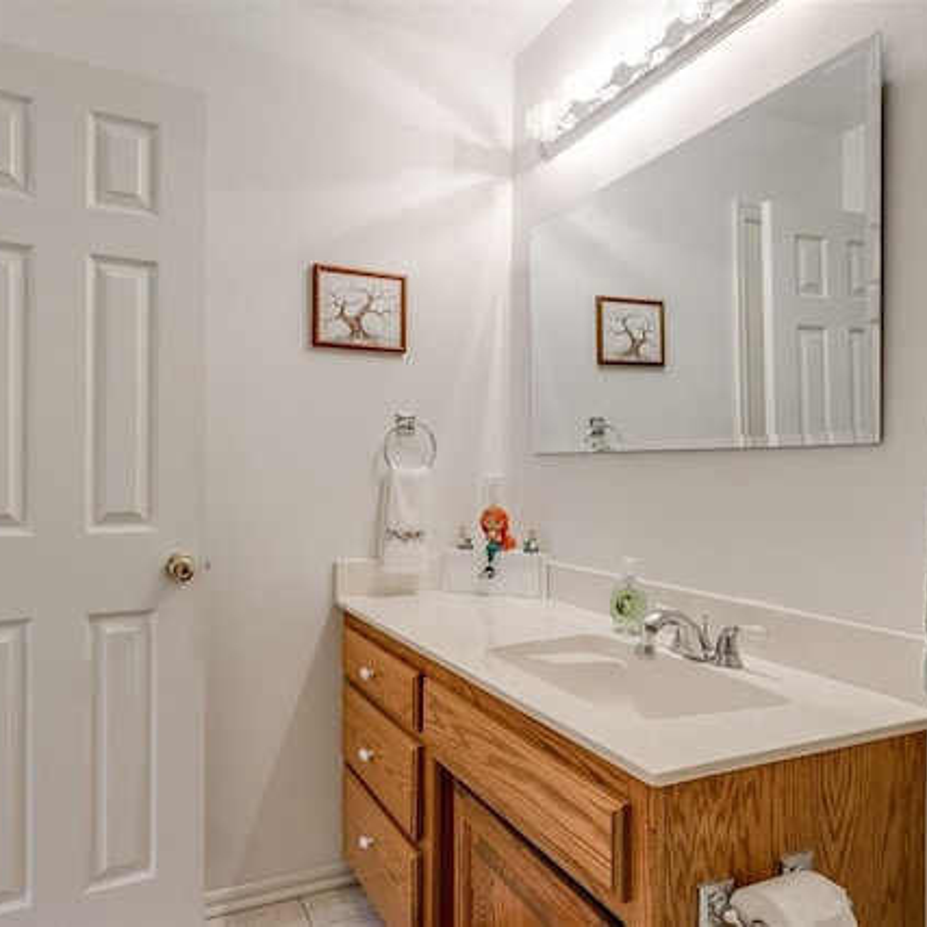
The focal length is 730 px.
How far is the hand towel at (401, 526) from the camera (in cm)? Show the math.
Edges: (409, 467), (401, 574)
True size ≈ 30.4 cm
Size in the image = √((409 − 401)² + (574 − 467)²) = 107 px
Depth = focal length × true size ÷ size in the image = 730 × 30.4 ÷ 107 = 207.4 cm
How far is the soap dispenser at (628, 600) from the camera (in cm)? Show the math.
Edges: (628, 557), (628, 633)
True size ≈ 17.4 cm
Size in the image = 633 − 557 = 76 px
Depth = focal length × true size ÷ size in the image = 730 × 17.4 ÷ 76 = 167.1 cm
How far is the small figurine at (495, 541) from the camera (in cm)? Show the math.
Edges: (491, 504), (493, 576)
True size ≈ 21.3 cm
Size in the image = √((493 − 491)² + (576 − 504)²) = 72 px
Depth = focal length × true size ÷ size in the image = 730 × 21.3 ÷ 72 = 216.0 cm
